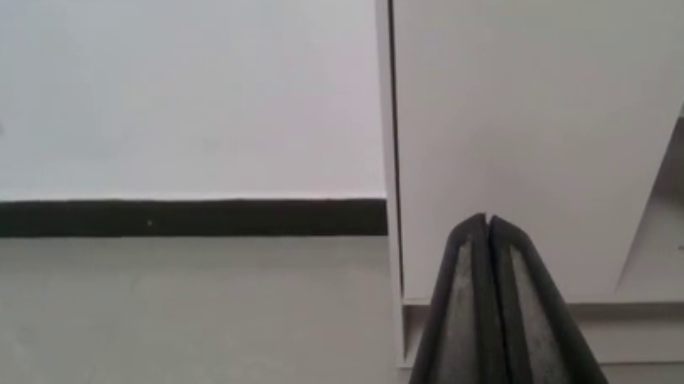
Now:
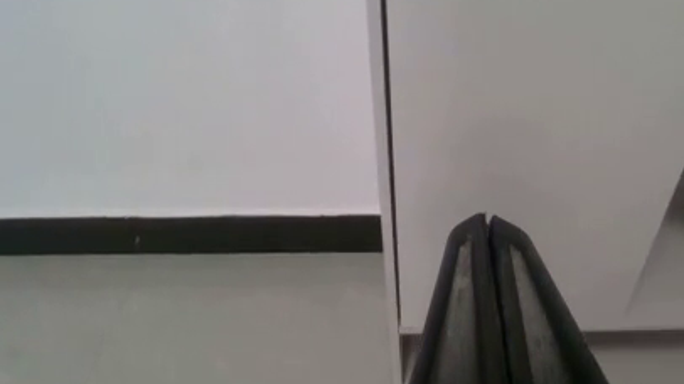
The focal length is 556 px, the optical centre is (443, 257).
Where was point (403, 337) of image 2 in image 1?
[406, 309]
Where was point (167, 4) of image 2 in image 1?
out of view
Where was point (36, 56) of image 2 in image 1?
[57, 42]
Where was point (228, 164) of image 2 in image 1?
[238, 148]
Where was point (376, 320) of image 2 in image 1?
[381, 298]
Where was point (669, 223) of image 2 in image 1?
[657, 202]
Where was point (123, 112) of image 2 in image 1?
[139, 97]
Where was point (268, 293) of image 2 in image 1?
[276, 273]
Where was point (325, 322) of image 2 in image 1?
[331, 300]
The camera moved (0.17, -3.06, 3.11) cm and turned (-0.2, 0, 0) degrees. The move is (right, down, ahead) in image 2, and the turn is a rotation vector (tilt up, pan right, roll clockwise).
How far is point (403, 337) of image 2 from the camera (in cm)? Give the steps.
Match in image 1: (406, 309)
Lens distortion: small
Without the rotation = (406, 309) rotated by (0.2, 0, 0) degrees = (406, 307)
Parallax in y = 307 - 337 = -30 px
Pixels from centre = 307 - 257 = 50 px
Depth = (focal length * move down - pixels from centre * move ahead) / parallax = (556 * (-3.06) - 50 * 3.11) / (-30) = (-1701.36 - 155.5) / (-30) = -1856.86 / (-30) = 61.9 cm
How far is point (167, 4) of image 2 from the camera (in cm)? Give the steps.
Match in image 1: out of view, so can't triangulate
Estimated depth ≈ 59.1 cm
